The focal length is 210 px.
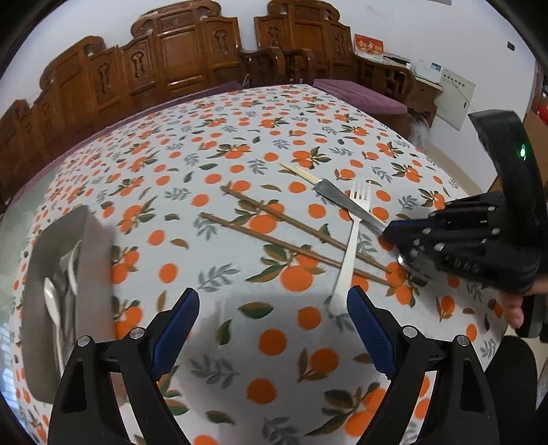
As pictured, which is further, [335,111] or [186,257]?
[335,111]

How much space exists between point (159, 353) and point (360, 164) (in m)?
0.317

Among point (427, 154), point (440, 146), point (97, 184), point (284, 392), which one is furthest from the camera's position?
point (427, 154)

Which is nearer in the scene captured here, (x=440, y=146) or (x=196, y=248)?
(x=196, y=248)

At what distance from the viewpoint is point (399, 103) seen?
2.678 feet

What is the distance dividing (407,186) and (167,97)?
1.224 meters

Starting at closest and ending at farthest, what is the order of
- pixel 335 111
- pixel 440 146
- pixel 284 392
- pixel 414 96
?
pixel 284 392
pixel 335 111
pixel 414 96
pixel 440 146

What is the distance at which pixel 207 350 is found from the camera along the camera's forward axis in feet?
0.459

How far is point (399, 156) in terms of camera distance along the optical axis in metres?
0.307

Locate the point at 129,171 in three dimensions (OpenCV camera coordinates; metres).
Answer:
(-0.246, -0.105, 0.288)

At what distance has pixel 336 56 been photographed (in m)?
1.024

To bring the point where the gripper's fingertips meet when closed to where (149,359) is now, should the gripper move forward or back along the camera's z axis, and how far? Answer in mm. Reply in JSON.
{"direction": "back", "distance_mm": 72}

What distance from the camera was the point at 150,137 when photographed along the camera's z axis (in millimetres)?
365

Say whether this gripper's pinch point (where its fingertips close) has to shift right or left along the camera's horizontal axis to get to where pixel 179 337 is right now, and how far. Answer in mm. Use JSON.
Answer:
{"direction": "left", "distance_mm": 44}

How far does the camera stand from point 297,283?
17.5cm

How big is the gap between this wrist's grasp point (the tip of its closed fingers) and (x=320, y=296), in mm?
57

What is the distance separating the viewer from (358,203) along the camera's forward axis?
0.763 ft

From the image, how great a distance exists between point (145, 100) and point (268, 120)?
0.996m

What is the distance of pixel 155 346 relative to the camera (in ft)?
0.212

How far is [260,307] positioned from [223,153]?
237 mm

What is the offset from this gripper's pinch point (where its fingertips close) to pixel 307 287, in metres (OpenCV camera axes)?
(0.029, 0.011, 0.043)

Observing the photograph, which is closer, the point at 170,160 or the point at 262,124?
the point at 170,160

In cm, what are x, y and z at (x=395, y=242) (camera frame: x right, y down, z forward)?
(11.6, 0.9, 17.7)

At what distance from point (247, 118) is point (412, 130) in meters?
1.480

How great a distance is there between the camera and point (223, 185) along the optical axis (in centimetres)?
25.3

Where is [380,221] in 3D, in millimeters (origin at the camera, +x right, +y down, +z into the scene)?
(115, -12, 206)

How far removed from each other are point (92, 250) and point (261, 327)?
178 mm
